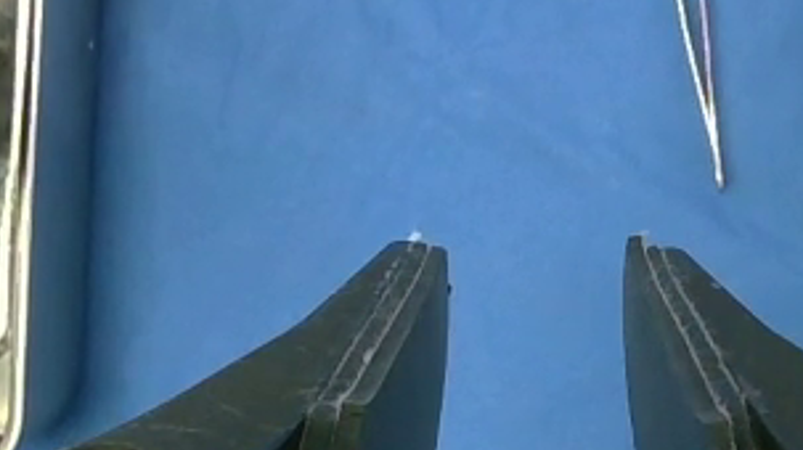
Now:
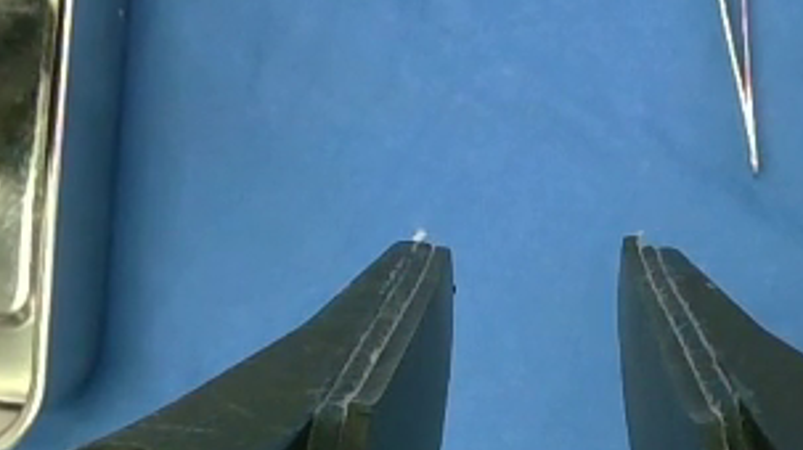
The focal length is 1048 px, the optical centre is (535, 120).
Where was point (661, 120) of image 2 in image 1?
[627, 138]
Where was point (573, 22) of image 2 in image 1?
[538, 43]
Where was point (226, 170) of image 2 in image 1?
[199, 198]
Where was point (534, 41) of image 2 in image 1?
[499, 62]
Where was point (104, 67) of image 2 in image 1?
[75, 99]
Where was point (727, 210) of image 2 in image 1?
[694, 225]
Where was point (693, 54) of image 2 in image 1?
[656, 71]
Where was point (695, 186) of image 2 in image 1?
[662, 202]
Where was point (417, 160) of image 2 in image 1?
[387, 183]
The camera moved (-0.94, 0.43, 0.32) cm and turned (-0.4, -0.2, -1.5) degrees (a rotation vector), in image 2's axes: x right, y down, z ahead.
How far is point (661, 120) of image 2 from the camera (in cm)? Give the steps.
Same point in image 1: (627, 138)
Lens distortion: small
Without the rotation = (627, 138) rotated by (0.4, 0.2, 1.5) degrees = (630, 133)
Parallax in x = 630 - 661 = -31 px
Pixels from centre = 630 - 535 = 95 px
Depth = (focal length * move right - pixels from centre * move ahead) / parallax = (1048 * (-0.94) - 95 * 0.32) / (-31) = (-985.12 - 30.4) / (-31) = -1015.52 / (-31) = 32.8 cm
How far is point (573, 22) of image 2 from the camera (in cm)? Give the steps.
Same point in image 1: (538, 43)
Lens distortion: small
Without the rotation = (538, 43) rotated by (0.4, 0.2, 1.5) degrees = (544, 36)
Parallax in x = 544 - 573 = -29 px
Pixels from centre = 544 - 535 = 9 px
Depth = (focal length * move right - pixels from centre * move ahead) / parallax = (1048 * (-0.94) - 9 * 0.32) / (-29) = (-985.12 - 2.88) / (-29) = -988 / (-29) = 34.1 cm
